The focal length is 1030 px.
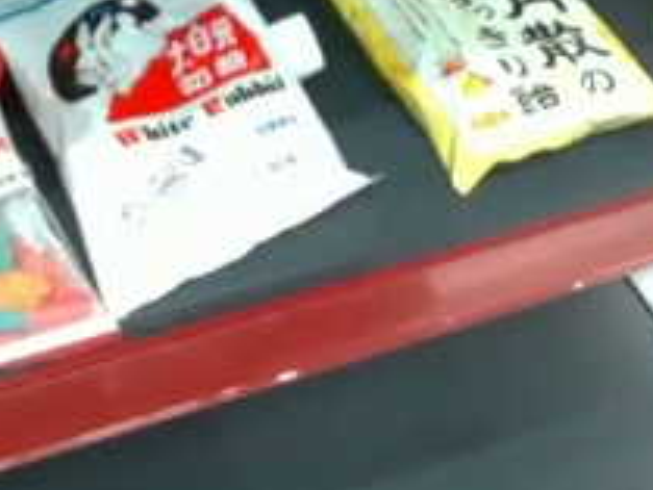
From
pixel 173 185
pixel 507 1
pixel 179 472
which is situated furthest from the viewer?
pixel 179 472

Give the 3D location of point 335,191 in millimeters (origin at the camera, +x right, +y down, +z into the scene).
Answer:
(2, -24, 479)

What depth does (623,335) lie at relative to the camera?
3.075 ft

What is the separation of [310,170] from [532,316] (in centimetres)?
51.4

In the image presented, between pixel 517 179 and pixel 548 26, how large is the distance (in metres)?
0.098

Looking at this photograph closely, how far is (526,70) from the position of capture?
0.527 metres

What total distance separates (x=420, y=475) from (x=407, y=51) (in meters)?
0.422

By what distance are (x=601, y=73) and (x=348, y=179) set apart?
0.499 ft

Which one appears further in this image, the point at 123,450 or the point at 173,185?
the point at 123,450

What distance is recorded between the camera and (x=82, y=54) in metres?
0.476

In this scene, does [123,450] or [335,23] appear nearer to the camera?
[335,23]

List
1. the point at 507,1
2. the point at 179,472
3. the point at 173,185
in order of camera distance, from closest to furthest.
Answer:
the point at 173,185 → the point at 507,1 → the point at 179,472

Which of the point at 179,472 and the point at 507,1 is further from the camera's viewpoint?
the point at 179,472

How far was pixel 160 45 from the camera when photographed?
491mm

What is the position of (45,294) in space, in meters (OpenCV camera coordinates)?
(-0.121, 0.022, 0.425)

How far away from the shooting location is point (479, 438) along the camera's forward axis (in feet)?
2.825

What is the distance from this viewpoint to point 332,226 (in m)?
0.476

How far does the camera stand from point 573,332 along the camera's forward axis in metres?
0.935

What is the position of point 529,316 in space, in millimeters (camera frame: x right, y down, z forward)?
(179, 66, 943)

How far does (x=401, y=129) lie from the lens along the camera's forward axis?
0.521m

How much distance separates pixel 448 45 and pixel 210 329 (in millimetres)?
197

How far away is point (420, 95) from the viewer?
51.8cm

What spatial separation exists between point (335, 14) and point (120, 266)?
0.700 feet
